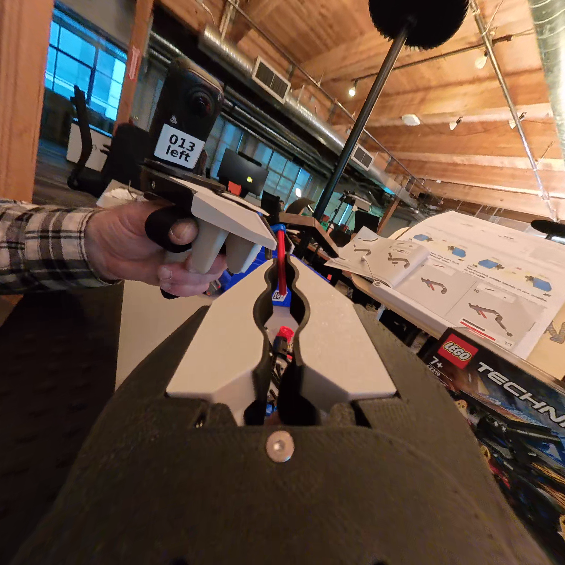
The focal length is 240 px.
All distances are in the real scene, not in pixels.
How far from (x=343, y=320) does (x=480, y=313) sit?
1.403 ft

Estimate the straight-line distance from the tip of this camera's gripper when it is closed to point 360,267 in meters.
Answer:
0.397

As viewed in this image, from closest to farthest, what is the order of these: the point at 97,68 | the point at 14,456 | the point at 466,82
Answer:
the point at 14,456, the point at 466,82, the point at 97,68

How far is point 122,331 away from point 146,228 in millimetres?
214

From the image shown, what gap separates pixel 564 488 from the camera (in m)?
0.205

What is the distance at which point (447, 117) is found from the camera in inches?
148.61

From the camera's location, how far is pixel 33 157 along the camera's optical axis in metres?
0.546

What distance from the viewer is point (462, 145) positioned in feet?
13.931

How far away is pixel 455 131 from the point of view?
13.947ft

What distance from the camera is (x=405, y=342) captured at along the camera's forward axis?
211.0 cm

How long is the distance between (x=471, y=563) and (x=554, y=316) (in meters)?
0.512

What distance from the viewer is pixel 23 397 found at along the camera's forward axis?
7.35 inches

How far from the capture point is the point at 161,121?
0.656ft

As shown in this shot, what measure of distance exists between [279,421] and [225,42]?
520.3 cm

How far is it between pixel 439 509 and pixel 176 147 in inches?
10.75

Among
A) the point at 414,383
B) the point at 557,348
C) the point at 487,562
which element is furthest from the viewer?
the point at 557,348

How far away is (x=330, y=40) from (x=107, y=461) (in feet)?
17.270

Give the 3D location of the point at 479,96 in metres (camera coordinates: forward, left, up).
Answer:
(3.082, -2.558, 2.412)

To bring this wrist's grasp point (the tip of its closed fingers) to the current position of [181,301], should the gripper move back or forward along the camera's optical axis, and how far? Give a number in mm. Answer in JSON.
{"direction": "forward", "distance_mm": 292}

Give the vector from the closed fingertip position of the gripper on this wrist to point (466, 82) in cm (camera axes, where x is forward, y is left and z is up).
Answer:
(308.4, -251.3, 271.5)

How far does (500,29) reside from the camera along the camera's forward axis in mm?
2439

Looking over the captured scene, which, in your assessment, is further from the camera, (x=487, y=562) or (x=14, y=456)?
(x=14, y=456)

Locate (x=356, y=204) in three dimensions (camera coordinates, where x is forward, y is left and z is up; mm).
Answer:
(2482, -772, 815)

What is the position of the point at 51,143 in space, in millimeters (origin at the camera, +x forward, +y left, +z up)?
(4593, 4473, 2689)

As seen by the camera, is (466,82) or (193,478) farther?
(466,82)

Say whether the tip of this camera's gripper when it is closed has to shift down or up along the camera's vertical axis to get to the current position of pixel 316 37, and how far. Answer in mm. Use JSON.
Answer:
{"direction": "up", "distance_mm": 3827}

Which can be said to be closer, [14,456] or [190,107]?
[14,456]
